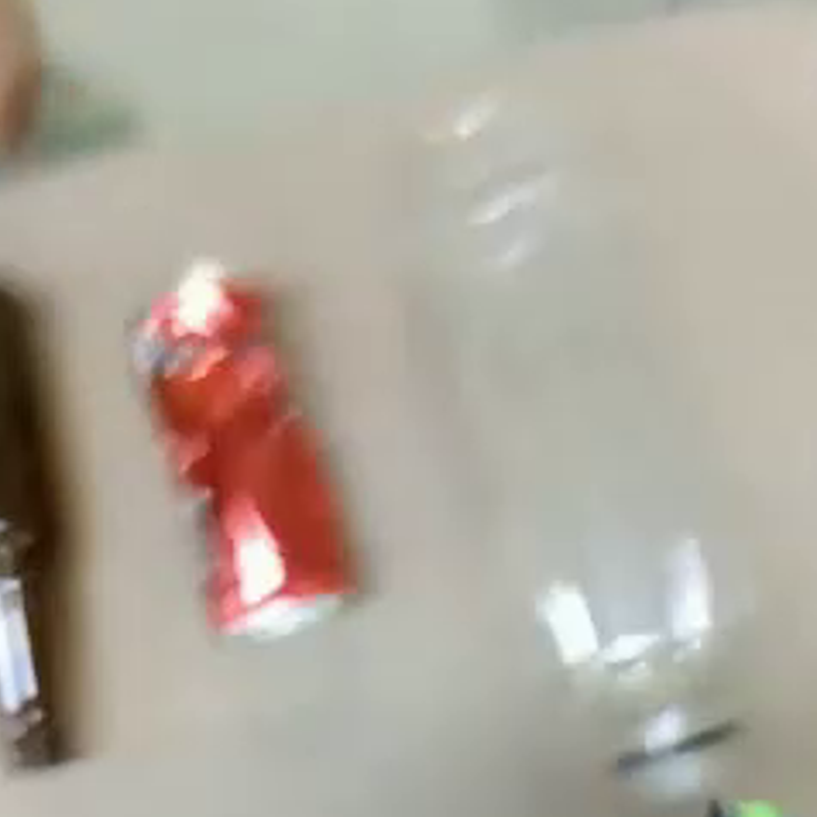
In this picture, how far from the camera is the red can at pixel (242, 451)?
427 millimeters
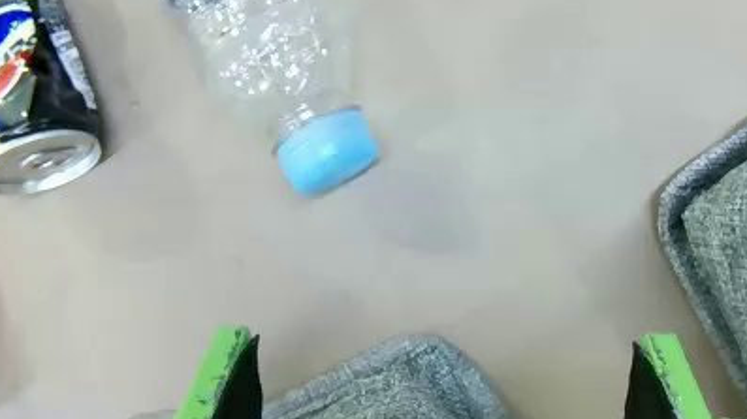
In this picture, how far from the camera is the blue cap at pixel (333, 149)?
221 millimeters
